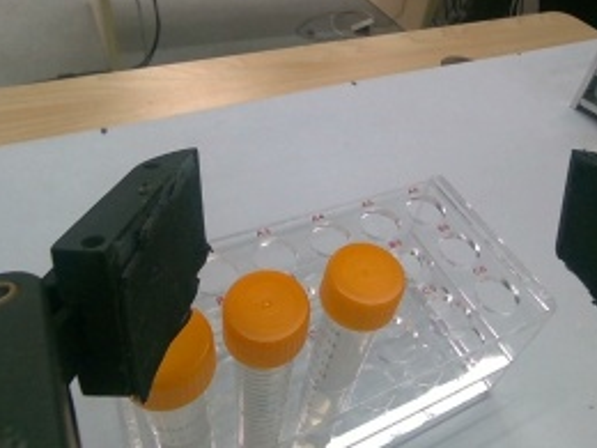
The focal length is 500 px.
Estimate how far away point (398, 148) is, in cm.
36.5
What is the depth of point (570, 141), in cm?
40.3
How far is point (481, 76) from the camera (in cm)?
46.2
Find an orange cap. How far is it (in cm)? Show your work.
Position in the image: (361, 283)
Endpoints: (342, 325), (380, 249)
Apparent size = sqrt((380 - 342)^2 + (325 - 249)^2) = 85 px
Actual size ≈ 2.2 cm
Depth = focal length * actual size / apparent size = 500 * 2.2 / 85 = 12.9 cm
